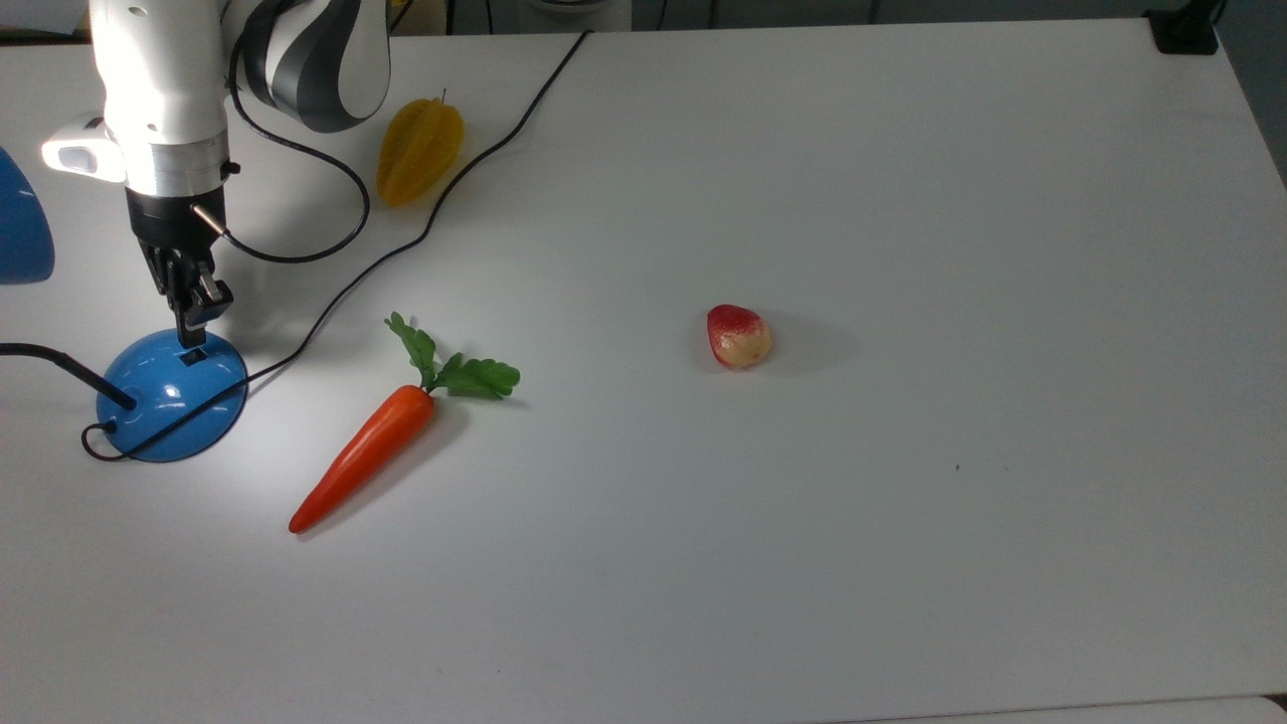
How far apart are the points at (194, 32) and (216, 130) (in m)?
0.083
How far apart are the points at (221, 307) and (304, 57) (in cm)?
23.9
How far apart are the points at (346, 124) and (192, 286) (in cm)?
20.4
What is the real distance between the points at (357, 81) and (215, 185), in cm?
14.8
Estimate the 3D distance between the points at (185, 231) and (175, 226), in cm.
0.9
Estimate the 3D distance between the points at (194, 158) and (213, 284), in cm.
12.1
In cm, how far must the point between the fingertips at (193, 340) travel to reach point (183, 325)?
3.0
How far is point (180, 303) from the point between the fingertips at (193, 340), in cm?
6.4
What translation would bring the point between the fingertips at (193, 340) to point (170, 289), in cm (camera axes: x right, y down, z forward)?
0.3, -4.5, -4.8
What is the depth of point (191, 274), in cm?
77.1
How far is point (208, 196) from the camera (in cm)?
74.9
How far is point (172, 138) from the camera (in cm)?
68.3
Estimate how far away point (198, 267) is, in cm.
77.1
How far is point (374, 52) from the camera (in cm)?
71.6
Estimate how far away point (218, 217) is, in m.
0.762
